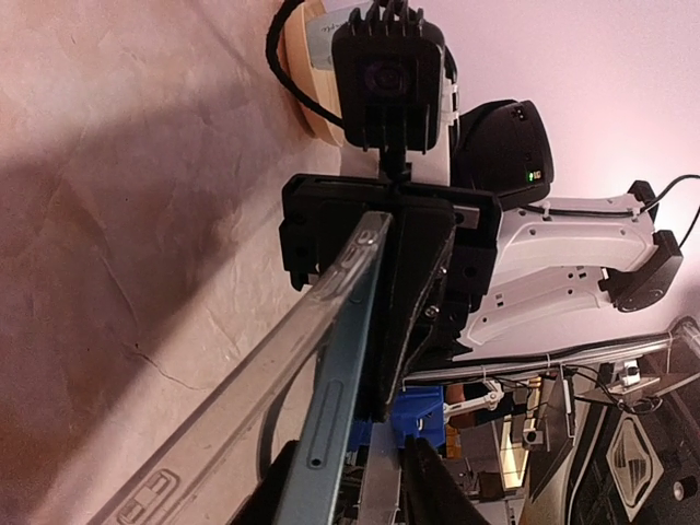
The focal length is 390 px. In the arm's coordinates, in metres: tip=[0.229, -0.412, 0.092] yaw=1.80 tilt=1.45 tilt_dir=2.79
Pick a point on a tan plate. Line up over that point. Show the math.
Tan plate: at (295, 37)
Spot straight below the gripper: (117, 437)
Offset right in the image ≈ 0.050 m
Offset up in the image ≈ 0.341 m
Image right, in the arm's axes = (cos(yaw), sin(yaw)) = (cos(1.80), sin(1.80)) = (-0.227, 0.974)
Image up, in the arm's axes = (-sin(yaw), cos(yaw)) = (-0.974, -0.227)
Move = offset right · image right + offset up · image up = 0.050 · (-0.227, 0.974) + 0.341 · (-0.974, -0.227) = (-0.343, -0.029) m
Goal = tip + move = (0.229, -0.412) + (-0.343, -0.029) = (-0.114, -0.441) m
Distance to move = √((-0.343)² + (-0.029)²) = 0.344 m
Lined up already (within 0.02 m)? 0.344 ≥ 0.02, so no
